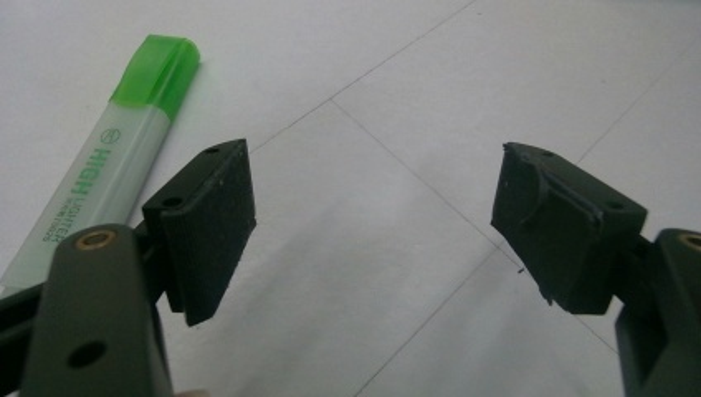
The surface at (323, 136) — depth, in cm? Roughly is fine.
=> Somewhere near 15 centimeters.
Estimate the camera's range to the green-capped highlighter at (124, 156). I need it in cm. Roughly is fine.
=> 13 centimeters or so.
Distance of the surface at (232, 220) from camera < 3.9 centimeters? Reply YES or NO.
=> NO
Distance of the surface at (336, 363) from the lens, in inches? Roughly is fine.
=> Approximately 4 inches.
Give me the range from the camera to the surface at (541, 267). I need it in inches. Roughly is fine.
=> It's 3 inches away.
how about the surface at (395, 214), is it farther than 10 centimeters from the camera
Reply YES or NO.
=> YES
